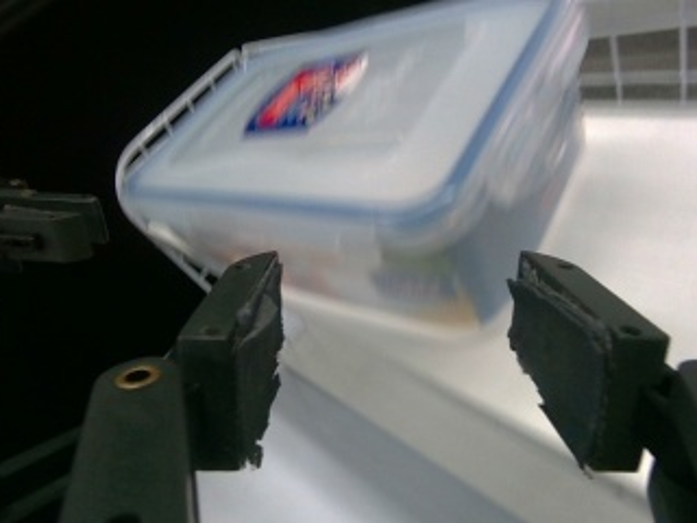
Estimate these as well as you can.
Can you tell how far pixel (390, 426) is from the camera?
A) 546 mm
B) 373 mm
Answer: B
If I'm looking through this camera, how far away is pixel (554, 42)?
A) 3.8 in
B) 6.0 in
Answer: B
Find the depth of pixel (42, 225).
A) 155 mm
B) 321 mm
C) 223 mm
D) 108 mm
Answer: C
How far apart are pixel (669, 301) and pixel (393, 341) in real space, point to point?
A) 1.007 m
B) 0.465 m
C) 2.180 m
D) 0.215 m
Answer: D
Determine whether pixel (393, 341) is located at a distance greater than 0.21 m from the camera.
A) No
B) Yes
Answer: B
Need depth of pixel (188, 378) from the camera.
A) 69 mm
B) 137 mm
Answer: A
